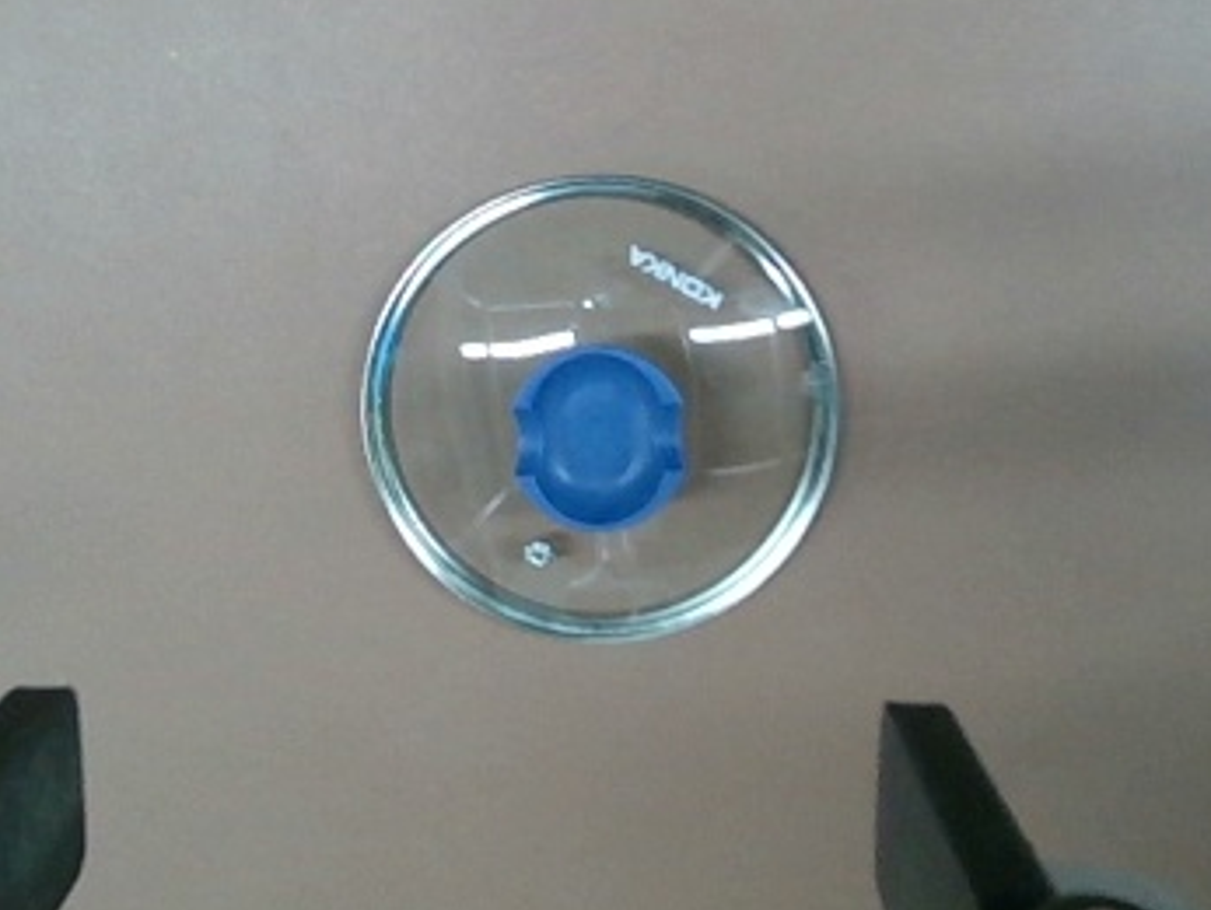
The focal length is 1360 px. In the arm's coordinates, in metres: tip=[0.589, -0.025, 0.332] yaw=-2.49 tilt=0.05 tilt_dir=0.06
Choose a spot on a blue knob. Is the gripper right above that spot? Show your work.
Blue knob: at (600, 411)
Where the gripper would land: (570, 403)
Offset right in the image ≈ 0.010 m
Offset up in the image ≈ -0.003 m
Image right, in the arm's axes = (cos(yaw), sin(yaw)) = (cos(-2.49), sin(-2.49)) = (-0.795, -0.606)
Image up, in the arm's axes = (-sin(yaw), cos(yaw)) = (0.606, -0.795)
Move = offset right × image right + offset up × image up = 0.010 × (-0.795, -0.606) + (-0.003) × (0.606, -0.795) = (-0.010, -0.004) m
New position = tip + move = (0.589, -0.025) + (-0.010, -0.004) = (0.579, -0.029) m
Length of the move = √((-0.010)² + (-0.004)²) = 0.011 m
Lined up (within 0.02 m)? 0.011 < 0.02, so yes
